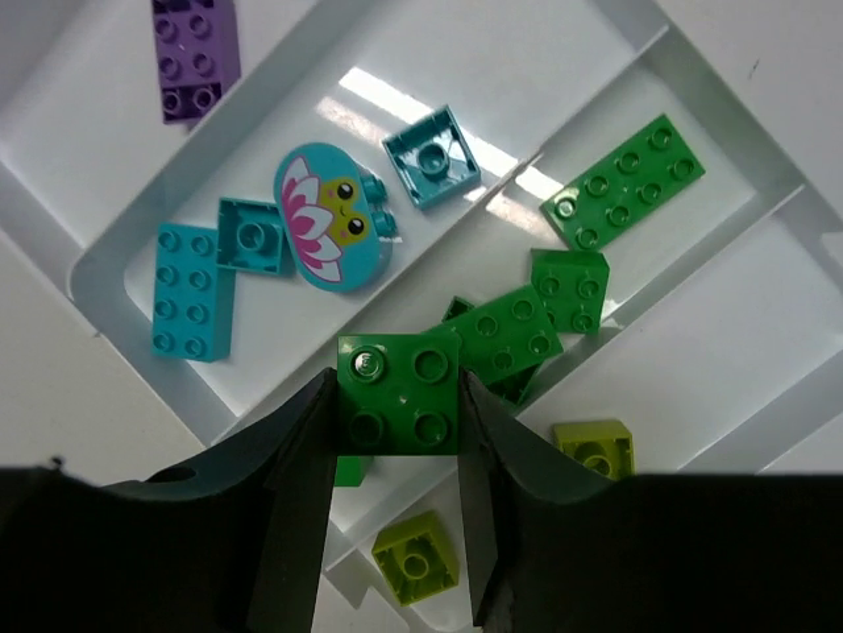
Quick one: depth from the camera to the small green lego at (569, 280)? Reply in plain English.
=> The image puts the small green lego at (569, 280) at a depth of 21.5 cm.
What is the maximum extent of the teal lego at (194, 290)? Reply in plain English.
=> Physically, the teal lego at (194, 290) is about 6.2 cm in length.
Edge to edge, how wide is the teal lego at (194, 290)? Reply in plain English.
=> The width of the teal lego at (194, 290) is 3.6 cm.
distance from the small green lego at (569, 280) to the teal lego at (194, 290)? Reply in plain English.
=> A straight line from the small green lego at (569, 280) to the teal lego at (194, 290) would be 17.1 cm long.
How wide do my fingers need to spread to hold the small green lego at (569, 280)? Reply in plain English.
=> The real width of the small green lego at (569, 280) is roughly 2.9 cm.
